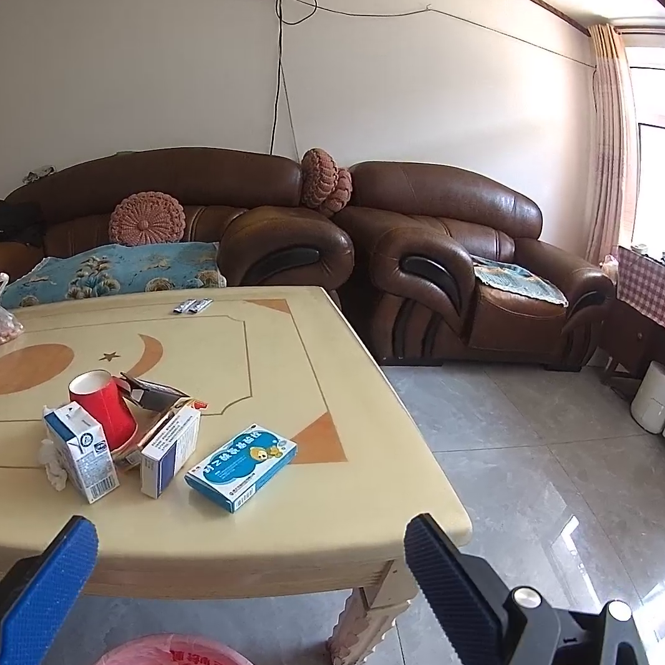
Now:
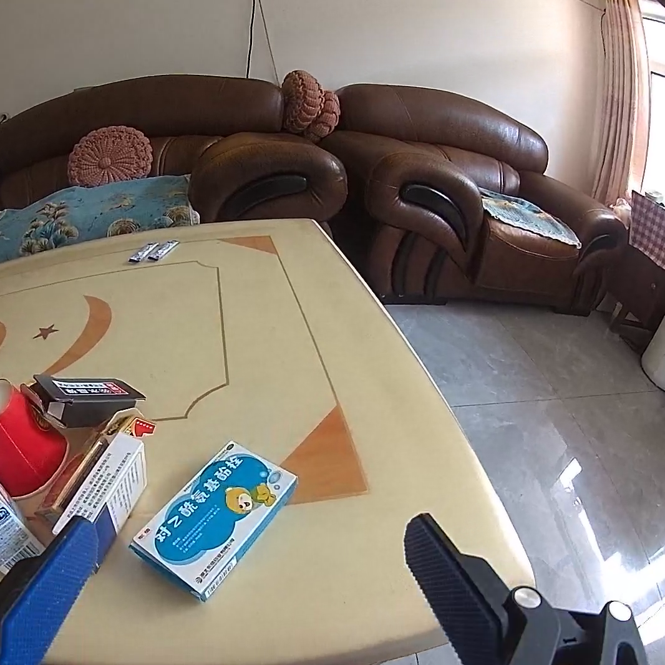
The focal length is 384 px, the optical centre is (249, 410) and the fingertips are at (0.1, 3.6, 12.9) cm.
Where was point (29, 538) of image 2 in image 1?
[112, 471]
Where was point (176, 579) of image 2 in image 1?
[215, 495]
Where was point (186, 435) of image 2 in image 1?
[221, 423]
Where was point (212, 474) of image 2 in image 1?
[241, 440]
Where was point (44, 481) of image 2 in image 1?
[119, 444]
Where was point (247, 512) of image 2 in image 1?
[263, 460]
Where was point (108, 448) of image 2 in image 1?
[176, 414]
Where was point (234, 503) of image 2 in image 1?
[255, 455]
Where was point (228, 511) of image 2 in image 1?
[251, 459]
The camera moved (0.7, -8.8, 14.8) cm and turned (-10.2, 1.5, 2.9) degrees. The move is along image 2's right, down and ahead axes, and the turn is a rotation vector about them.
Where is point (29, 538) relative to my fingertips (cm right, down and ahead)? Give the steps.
Match in image 1: (112, 471)
Lens distortion: too large to triangulate
Estimated depth ≈ 22.9 cm
Right of the camera ≈ -15.6 cm
Down from the camera ≈ 9.1 cm
Offset = (right, down, depth) - fingertips = (-15.6, 9.1, 22.9) - (0.1, 3.6, 12.9) = (-15.7, 5.5, 10.0) cm
If I closed now, would that point be between the fingertips? no
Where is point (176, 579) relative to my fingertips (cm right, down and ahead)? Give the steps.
Match in image 1: (215, 495)
Lens distortion: too large to triangulate
Estimated depth ≈ 22.3 cm
Right of the camera ≈ -4.6 cm
Down from the camera ≈ 10.7 cm
Offset = (right, down, depth) - fingertips = (-4.6, 10.7, 22.3) - (0.1, 3.6, 12.9) = (-4.7, 7.1, 9.4) cm
If I closed now, would that point be between the fingertips? no
